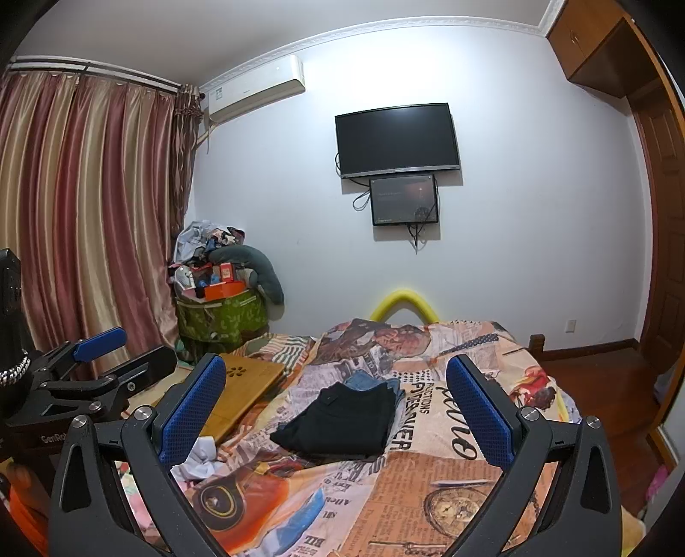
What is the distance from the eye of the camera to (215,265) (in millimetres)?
1765

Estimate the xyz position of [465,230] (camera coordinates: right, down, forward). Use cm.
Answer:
(78.2, -32.4, 143.0)

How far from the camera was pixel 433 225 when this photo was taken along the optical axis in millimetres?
1488

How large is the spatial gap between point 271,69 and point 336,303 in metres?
1.797

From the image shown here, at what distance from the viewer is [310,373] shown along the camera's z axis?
32.07 inches

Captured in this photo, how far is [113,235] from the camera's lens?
124.1 centimetres

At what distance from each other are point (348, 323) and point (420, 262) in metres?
0.767

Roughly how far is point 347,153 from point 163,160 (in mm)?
1460

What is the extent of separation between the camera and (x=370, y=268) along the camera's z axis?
167.4 cm

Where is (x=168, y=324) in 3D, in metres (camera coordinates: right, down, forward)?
(-1.182, 0.288, 1.603)

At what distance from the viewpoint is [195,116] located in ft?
5.739

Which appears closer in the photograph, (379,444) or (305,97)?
(379,444)

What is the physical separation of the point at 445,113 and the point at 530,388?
4.916 ft

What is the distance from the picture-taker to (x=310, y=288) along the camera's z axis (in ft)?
6.023

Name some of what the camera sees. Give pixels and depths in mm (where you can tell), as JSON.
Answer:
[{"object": "black pants", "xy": [343, 424], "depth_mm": 518}, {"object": "yellow foam tube", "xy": [405, 302], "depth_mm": 1623}, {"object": "curtain", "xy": [86, 214]}, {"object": "wooden lap tray", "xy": [244, 390], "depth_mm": 794}]

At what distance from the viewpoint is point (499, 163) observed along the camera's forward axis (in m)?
1.259

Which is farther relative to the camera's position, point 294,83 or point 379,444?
point 294,83

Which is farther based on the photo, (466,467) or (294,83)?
(294,83)
